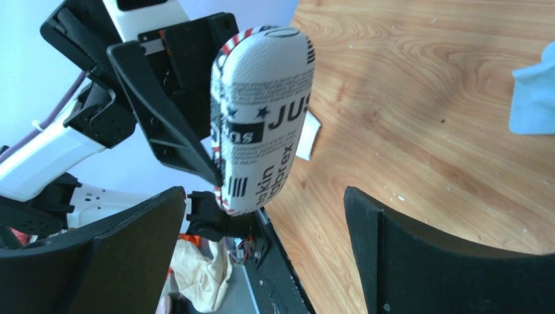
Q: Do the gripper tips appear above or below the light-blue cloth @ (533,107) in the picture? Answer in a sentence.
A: In the picture, the gripper tips are below the light-blue cloth @ (533,107).
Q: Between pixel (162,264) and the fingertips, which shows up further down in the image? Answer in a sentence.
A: Pixel (162,264) is further down in the image.
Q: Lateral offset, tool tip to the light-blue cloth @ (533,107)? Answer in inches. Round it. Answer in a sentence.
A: The lateral shift required before the jaws line up with the light-blue cloth is 9 inches to the right.
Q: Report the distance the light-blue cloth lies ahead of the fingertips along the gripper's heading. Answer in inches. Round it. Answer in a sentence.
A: Looking down the gripper's axis, the fingertips are behind the light-blue cloth by 4 inches.
